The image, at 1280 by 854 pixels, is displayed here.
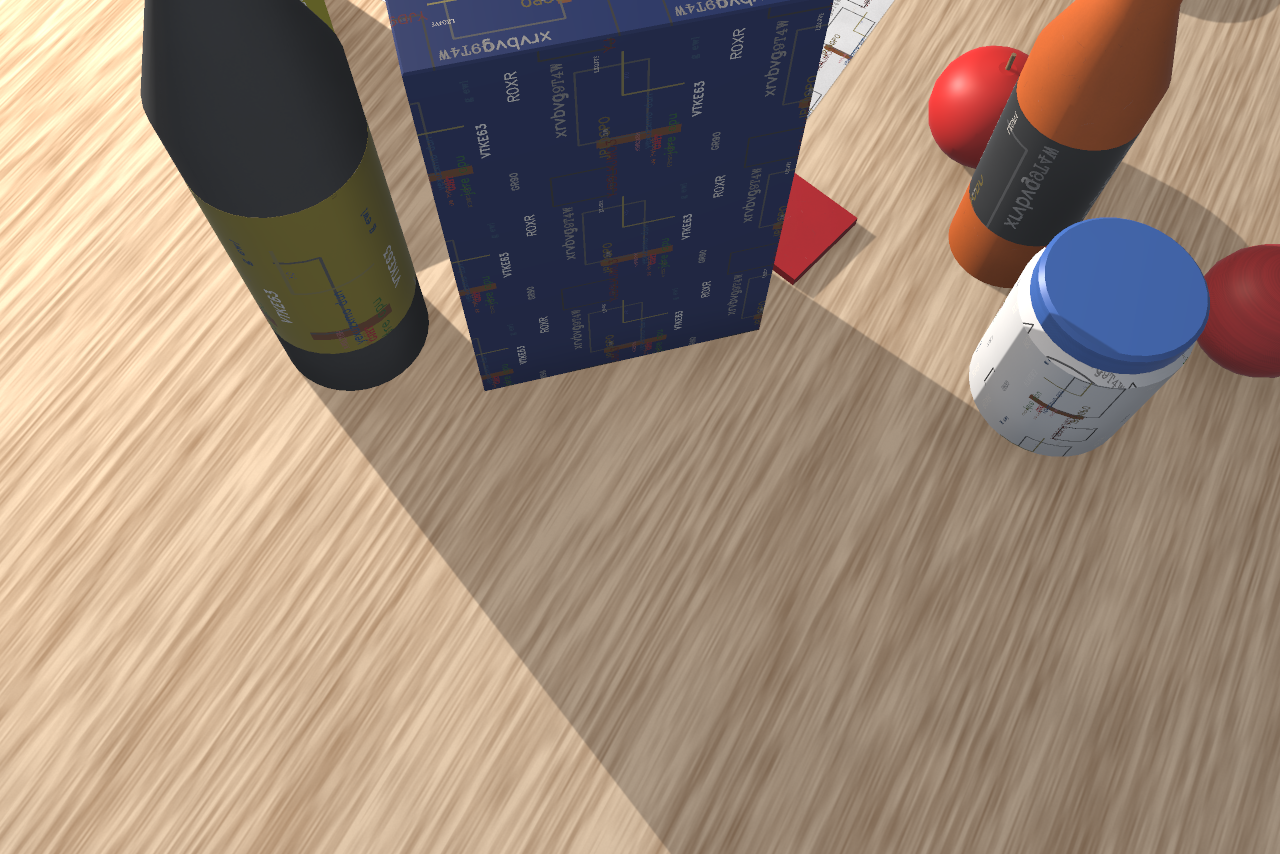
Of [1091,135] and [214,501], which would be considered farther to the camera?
[214,501]

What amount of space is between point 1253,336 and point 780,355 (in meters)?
0.228

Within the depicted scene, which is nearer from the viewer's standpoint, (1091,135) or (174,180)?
(1091,135)

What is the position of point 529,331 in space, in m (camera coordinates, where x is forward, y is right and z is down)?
(0.514, -0.053, -0.045)

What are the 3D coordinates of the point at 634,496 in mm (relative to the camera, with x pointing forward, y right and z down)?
(534, -3, 34)

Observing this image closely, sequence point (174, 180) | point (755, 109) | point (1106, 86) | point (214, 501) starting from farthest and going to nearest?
1. point (174, 180)
2. point (214, 501)
3. point (1106, 86)
4. point (755, 109)

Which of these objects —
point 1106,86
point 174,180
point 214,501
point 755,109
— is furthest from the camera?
point 174,180

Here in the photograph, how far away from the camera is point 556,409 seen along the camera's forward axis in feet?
1.814

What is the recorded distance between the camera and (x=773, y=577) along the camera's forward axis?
517 millimetres

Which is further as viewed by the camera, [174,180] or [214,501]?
[174,180]

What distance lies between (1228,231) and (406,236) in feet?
1.505

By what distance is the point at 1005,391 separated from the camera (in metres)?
0.518

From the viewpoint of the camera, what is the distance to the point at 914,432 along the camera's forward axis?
550 millimetres

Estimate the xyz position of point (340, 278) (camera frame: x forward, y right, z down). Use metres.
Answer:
(0.468, -0.130, -0.064)

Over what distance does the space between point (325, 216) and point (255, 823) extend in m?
0.262

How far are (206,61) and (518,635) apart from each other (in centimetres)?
27.6

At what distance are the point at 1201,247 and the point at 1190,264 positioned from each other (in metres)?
0.147

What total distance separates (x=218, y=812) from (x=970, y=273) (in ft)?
1.504

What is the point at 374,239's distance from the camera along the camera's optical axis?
1.534 ft

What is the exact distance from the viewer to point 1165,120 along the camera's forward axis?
2.091 feet

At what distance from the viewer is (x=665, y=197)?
0.445m

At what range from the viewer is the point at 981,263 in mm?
577

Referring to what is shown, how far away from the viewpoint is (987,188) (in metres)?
0.540
